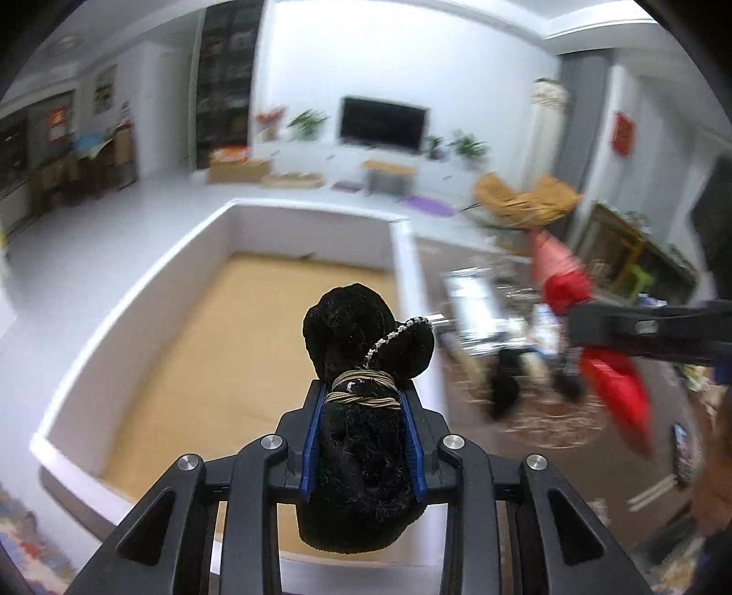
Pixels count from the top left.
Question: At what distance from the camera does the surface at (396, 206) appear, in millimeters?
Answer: 2581mm

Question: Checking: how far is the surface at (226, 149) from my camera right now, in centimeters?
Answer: 271.0cm

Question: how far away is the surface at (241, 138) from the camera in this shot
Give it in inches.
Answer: 113.0in

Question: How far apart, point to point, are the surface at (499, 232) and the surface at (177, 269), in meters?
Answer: 2.769m

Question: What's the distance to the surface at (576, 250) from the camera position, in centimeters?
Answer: 216.2cm

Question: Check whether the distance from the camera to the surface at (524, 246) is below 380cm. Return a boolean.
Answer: true

